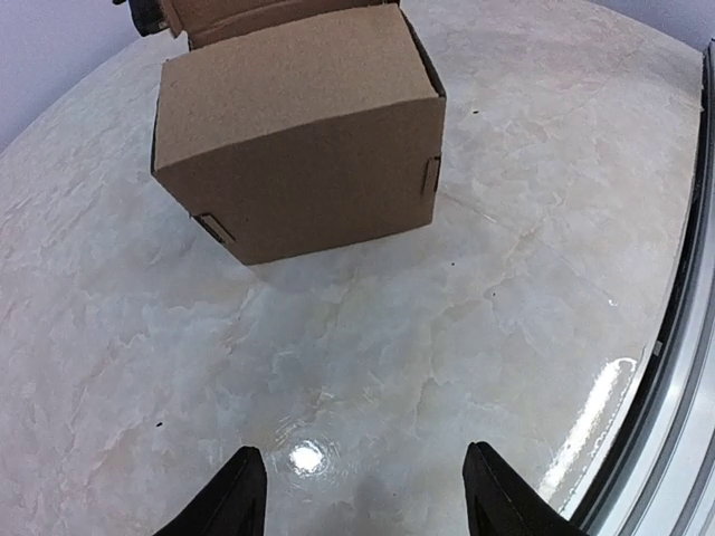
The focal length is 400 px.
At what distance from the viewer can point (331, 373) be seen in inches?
7.19

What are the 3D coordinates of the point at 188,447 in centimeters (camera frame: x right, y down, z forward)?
(-8.5, 8.9, 17.0)

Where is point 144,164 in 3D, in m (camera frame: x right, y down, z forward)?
(-0.178, -0.087, 0.288)

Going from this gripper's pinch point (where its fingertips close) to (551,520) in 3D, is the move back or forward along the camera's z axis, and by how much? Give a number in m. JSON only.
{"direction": "back", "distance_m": 0.039}

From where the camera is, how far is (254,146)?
0.134m

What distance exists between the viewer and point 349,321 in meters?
0.195

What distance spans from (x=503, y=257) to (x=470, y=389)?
0.074m

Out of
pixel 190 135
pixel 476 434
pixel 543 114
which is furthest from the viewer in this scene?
pixel 543 114

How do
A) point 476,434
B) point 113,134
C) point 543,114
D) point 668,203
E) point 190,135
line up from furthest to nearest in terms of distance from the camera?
point 113,134 > point 543,114 > point 668,203 > point 476,434 > point 190,135

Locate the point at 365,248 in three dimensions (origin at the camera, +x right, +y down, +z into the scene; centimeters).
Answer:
(0.4, -1.1, 21.6)

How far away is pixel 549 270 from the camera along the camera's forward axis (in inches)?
7.65

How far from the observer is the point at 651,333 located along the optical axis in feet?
0.547

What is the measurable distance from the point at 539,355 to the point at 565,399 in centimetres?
2.5

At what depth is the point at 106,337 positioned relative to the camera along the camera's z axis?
8.18 inches

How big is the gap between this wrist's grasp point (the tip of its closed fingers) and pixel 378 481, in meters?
0.073

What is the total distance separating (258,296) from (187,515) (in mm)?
154

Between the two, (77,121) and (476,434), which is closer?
(476,434)

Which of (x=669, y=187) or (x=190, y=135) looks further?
(x=669, y=187)

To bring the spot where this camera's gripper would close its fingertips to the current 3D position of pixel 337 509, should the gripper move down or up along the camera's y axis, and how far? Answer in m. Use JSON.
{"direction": "down", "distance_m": 0.054}

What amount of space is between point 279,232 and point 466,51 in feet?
0.839

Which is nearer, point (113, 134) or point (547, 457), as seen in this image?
point (547, 457)

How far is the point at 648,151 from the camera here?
0.756 ft

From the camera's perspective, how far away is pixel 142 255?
9.32 inches

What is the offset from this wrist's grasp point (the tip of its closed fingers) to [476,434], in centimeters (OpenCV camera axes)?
(5.1, 2.3, 6.4)

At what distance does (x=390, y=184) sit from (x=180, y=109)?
9.6cm

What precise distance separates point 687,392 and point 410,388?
0.148m

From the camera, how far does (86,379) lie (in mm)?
195
